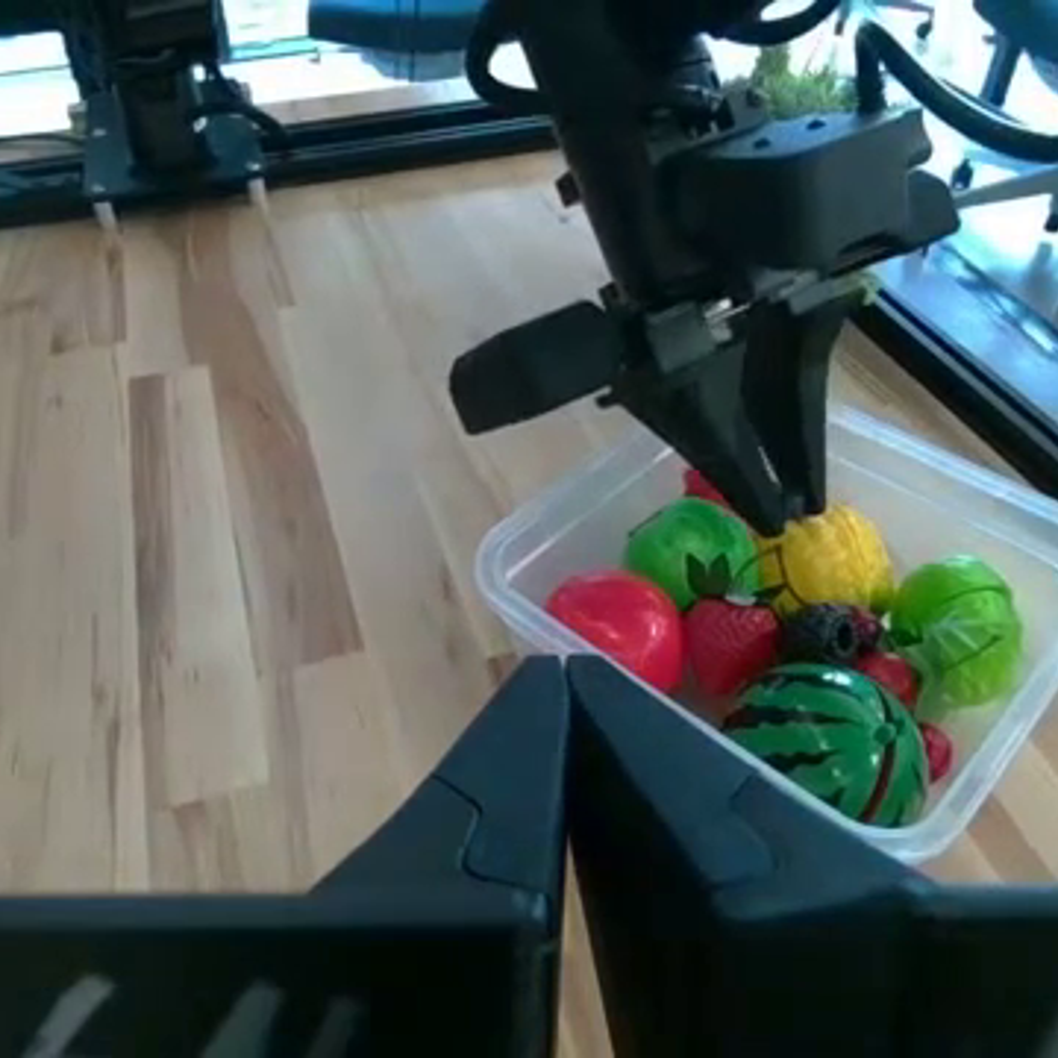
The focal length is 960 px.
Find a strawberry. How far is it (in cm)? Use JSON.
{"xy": [730, 630], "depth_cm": 33.4}
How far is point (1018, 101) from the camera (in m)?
3.255
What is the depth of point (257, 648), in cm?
38.6
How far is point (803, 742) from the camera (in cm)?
29.0
